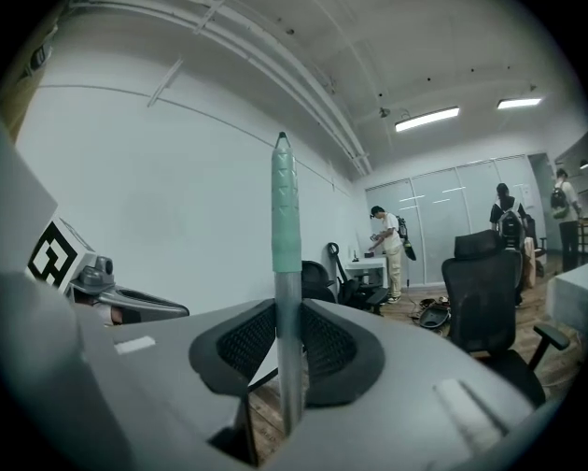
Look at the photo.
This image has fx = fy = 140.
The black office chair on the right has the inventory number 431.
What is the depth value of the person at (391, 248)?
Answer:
About 2.27 meters from the camera.
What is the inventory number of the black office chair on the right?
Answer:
431
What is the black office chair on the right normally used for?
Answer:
It is normally used for sitting on, such as while working at a desk.
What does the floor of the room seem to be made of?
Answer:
Wood or wood-look planks
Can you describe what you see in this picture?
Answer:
A green and clear pen-like object stands upright between black gripper fingers, in a white-walled room with people standing in the background and a black office chair on the right.
